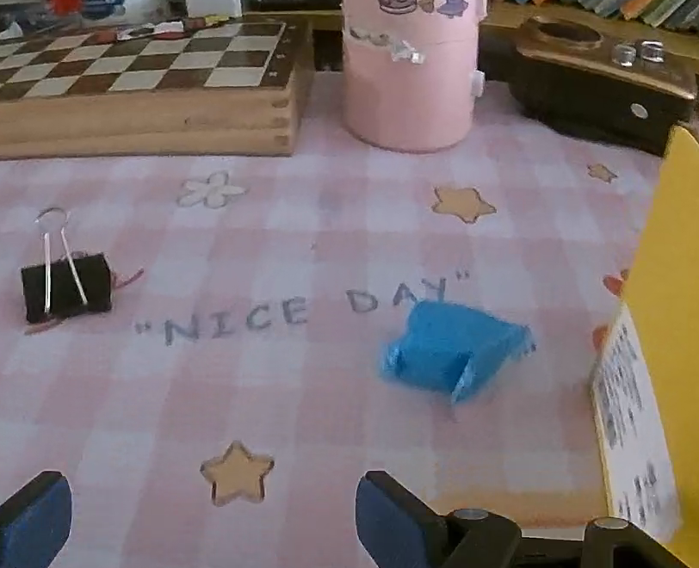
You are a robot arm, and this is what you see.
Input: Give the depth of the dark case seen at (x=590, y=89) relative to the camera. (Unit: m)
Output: Roughly 0.402 m
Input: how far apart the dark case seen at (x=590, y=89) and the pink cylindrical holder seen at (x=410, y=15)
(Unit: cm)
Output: Roughly 14.4 cm
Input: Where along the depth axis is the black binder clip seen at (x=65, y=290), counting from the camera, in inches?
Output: Roughly 10.9 in
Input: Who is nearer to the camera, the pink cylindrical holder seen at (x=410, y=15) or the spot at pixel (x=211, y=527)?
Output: The spot at pixel (x=211, y=527)
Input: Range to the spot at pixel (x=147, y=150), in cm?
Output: Roughly 38.7 cm
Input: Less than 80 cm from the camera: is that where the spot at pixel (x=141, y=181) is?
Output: Yes
